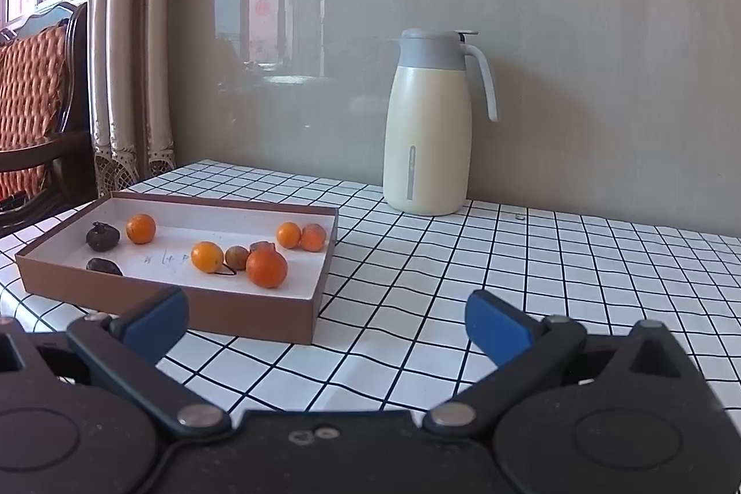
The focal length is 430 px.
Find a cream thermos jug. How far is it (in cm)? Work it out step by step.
Pixel: (428, 126)
Edge pixels: (431, 216), (452, 30)
Size in pixels = sqrt((452 - 431)**2 + (216 - 30)**2) = 187 px
True size ~ 27.1 cm
Distance = focal length * true size / size in pixels = 430 * 27.1 / 187 = 62.3 cm
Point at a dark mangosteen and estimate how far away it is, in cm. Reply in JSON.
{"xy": [101, 236], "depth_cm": 47.8}
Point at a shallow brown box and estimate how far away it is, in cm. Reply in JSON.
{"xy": [233, 311], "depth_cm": 34.6}
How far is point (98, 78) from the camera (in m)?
0.824
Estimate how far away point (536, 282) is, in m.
0.437
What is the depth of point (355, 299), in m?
0.419
